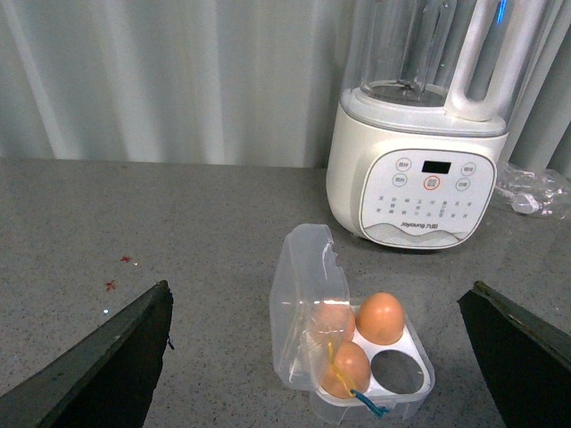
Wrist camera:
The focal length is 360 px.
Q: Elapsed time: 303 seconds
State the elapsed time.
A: 303 seconds
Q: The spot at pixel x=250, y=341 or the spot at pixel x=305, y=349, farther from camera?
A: spot at pixel x=250, y=341
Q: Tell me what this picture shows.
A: A gripper reaches toward a clear and white holder of brown eggs on a grey surface, with a white Joyoung kitchen appliance standing behind it.
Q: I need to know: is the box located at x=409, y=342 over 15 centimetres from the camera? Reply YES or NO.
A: YES
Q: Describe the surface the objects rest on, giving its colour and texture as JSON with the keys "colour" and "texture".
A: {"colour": "dark grey", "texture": "finely speckled"}
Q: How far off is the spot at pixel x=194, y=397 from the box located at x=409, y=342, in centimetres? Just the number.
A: 19.0
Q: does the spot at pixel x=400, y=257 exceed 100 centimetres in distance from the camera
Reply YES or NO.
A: NO
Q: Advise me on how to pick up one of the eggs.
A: Grip it gently around its sides with light, even pressure so the shell doesn't crack.
